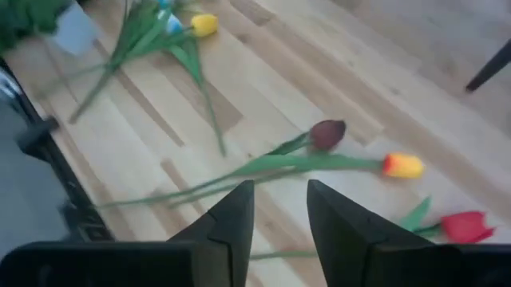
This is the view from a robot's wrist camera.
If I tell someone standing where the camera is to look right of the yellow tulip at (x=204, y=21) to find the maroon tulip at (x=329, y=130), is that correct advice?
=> yes
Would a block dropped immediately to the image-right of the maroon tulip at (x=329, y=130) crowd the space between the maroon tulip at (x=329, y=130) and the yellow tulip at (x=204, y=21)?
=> no
